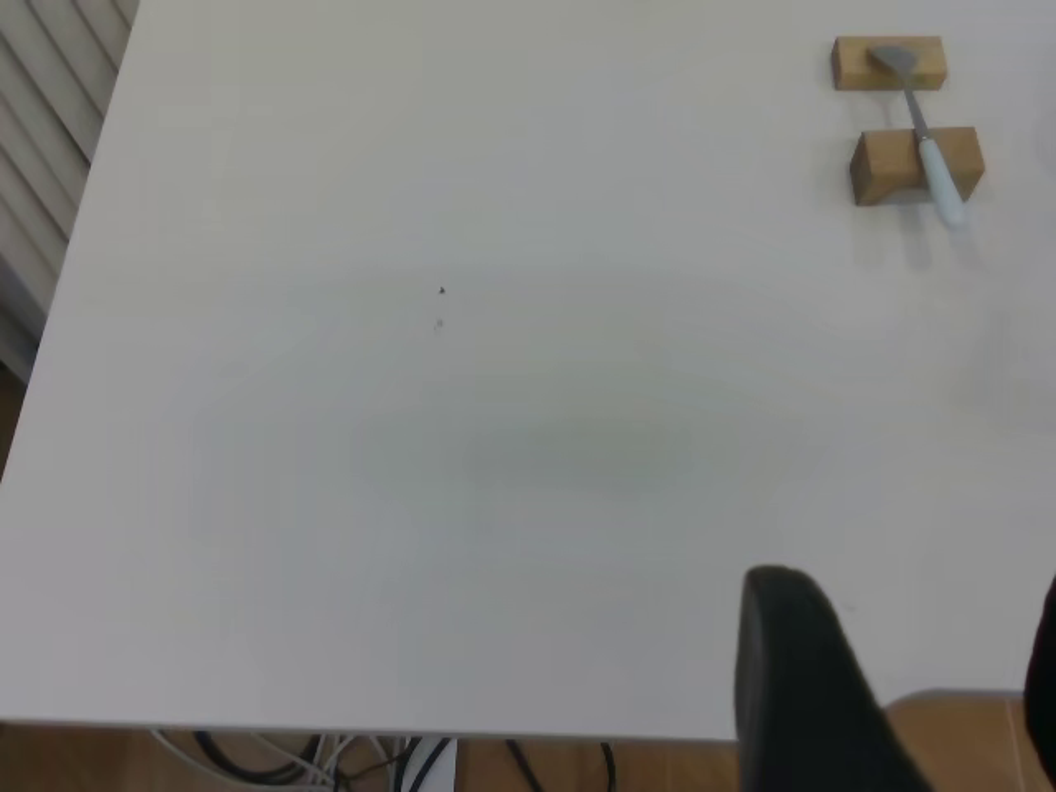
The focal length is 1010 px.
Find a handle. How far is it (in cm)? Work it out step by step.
Pixel: (941, 182)
Endpoints: (922, 140), (958, 225)
Span in the image = √((958 − 922)² + (225 − 140)²) = 92 px
Actual span ≈ 5.2 cm
Depth = focal length × actual span / span in the image = 1010 × 5.2 / 92 = 57.1 cm
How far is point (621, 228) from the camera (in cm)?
57.2
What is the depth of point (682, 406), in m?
0.521
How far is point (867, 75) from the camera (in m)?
0.602
